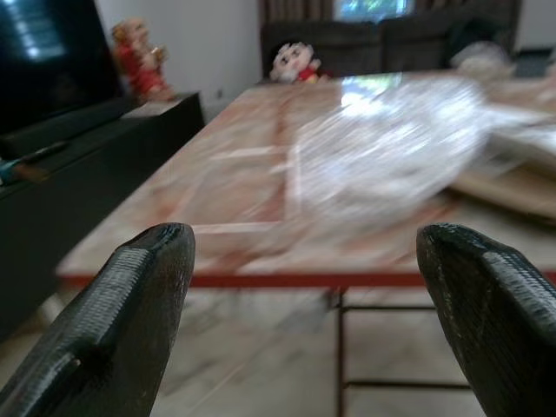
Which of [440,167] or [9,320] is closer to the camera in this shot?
[440,167]

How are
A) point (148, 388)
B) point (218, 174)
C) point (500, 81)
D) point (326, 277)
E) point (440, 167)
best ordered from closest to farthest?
point (148, 388) < point (326, 277) < point (440, 167) < point (218, 174) < point (500, 81)

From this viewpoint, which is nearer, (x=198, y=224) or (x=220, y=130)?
(x=198, y=224)

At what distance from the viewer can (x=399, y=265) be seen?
0.243 m

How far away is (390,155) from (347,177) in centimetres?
4.3

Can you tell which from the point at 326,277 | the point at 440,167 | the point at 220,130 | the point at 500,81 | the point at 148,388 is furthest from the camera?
the point at 500,81

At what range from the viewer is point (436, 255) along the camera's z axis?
0.089m

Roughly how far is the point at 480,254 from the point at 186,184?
368mm

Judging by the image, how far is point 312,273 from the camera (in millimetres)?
247

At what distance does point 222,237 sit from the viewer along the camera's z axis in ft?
0.944

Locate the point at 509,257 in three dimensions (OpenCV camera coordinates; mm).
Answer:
(45, 10, 69)

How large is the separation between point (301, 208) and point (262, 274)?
7.8cm

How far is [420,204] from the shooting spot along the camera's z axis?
30.9 centimetres

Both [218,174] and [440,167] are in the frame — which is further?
[218,174]

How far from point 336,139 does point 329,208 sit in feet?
0.425

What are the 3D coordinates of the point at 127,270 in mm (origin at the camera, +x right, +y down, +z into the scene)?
(-29, 12, 67)

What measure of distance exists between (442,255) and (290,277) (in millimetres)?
171

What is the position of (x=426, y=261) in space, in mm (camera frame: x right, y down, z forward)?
(39, 15, 96)

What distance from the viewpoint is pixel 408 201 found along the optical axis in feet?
0.910

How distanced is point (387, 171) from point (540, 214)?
0.111 metres

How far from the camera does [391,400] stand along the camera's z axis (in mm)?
869

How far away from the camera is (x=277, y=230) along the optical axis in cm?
28.9

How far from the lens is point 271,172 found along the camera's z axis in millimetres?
403
